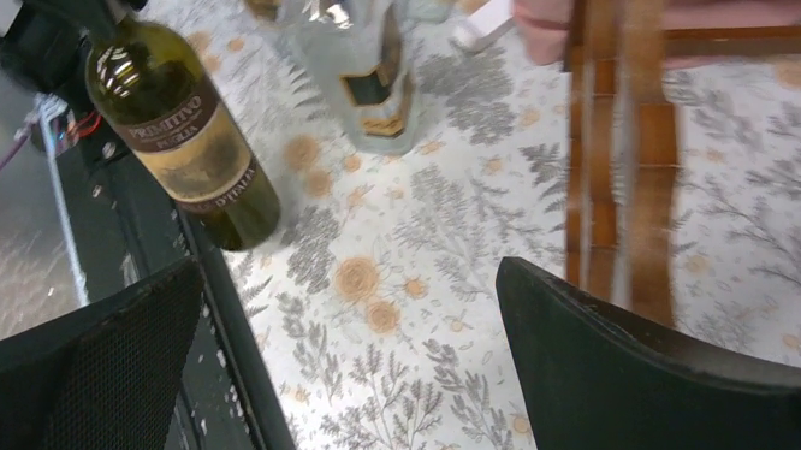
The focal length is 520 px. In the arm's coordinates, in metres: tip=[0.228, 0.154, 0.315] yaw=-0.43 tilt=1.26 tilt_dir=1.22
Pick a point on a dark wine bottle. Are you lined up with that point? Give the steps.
Dark wine bottle: pixel (155, 98)
Going straight down, the gripper lands at: (449, 363)
Error right in the image ~ -0.152 m
Error up in the image ~ 0.144 m
Image right, in the arm's axes = (cos(yaw), sin(yaw)) = (cos(-0.43), sin(-0.43)) = (0.909, -0.417)
Image up, in the arm's axes = (-sin(yaw), cos(yaw)) = (0.417, 0.909)
Move = error right * image right + error up * image up = -0.152 * (0.909, -0.417) + 0.144 * (0.417, 0.909) = (-0.078, 0.194) m
Goal = tip + move = (0.228, 0.154) + (-0.078, 0.194) = (0.150, 0.348) m
Distance to move = sqrt((-0.078)**2 + 0.194**2) = 0.209 m
Lined up (within 0.02 m)? 0.209 >= 0.02, so no
